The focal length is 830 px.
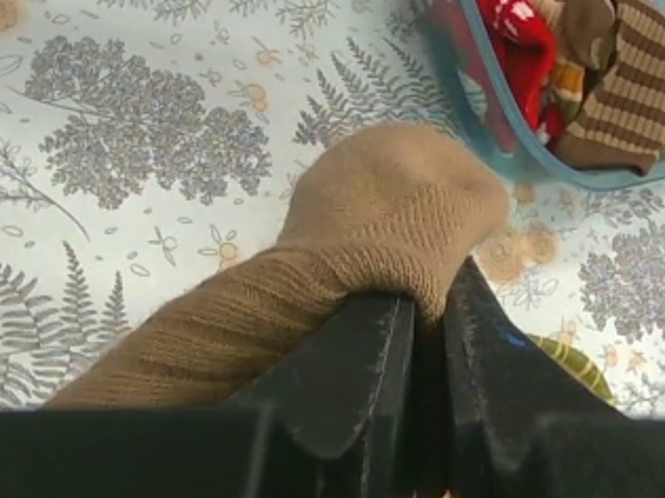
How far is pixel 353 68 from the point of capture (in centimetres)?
51.8

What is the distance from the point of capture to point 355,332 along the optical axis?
0.337 feet

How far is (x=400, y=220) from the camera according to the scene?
0.129 m

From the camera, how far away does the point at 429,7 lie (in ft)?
1.748

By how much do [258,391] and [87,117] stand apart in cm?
36.0

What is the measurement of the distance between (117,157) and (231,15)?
0.375ft

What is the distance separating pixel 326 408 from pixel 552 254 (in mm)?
520

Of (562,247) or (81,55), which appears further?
(562,247)

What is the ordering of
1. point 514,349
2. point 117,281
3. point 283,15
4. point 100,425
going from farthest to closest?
1. point 283,15
2. point 117,281
3. point 514,349
4. point 100,425

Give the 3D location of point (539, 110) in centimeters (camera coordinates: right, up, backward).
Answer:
(14.2, 9.4, -55.1)

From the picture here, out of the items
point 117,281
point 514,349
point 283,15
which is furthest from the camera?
point 283,15

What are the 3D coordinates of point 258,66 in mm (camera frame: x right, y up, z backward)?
(-42, 106, -480)

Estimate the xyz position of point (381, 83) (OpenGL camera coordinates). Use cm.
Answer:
(3.2, 10.7, -52.7)

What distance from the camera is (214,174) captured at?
1.473 feet

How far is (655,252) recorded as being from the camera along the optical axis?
644mm

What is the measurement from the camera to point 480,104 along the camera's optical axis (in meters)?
0.529

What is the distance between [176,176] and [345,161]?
0.306 m

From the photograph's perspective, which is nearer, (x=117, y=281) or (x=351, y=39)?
(x=117, y=281)

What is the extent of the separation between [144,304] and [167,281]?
17 mm

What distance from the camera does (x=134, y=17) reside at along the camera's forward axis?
44.5 centimetres

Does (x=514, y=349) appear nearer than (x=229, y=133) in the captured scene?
Yes

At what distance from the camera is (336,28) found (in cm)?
51.8

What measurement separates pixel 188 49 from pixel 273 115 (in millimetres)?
59
